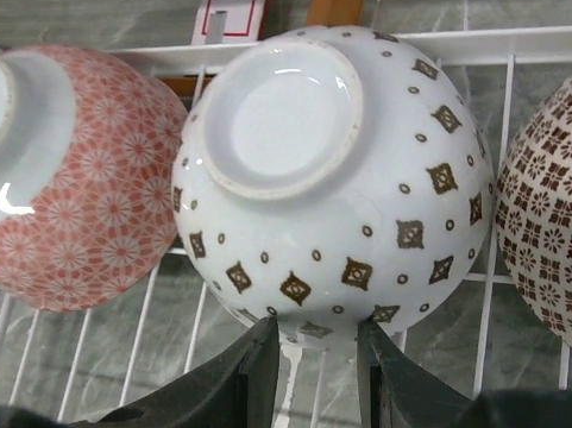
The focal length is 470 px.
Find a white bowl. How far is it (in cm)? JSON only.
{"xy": [332, 170], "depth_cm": 11.9}
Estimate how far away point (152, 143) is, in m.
0.173
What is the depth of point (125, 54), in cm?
20.9
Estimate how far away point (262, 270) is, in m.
0.134
